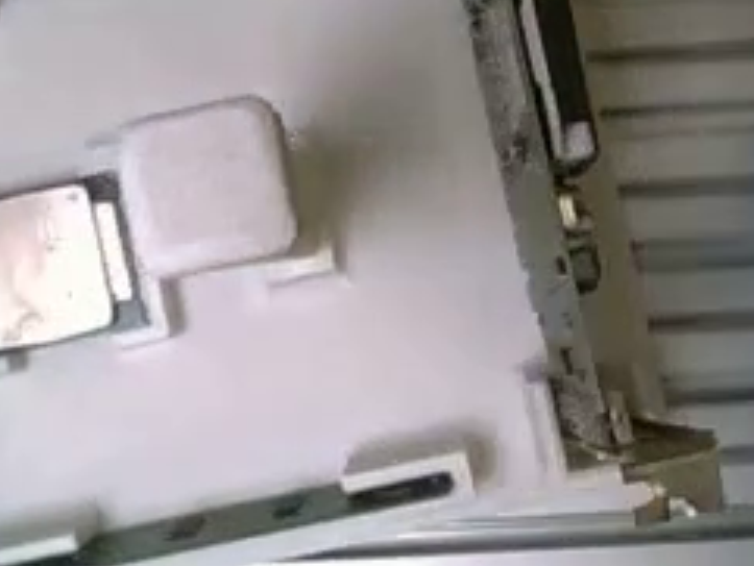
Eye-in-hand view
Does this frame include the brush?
no

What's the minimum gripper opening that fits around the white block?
around 2.9 cm

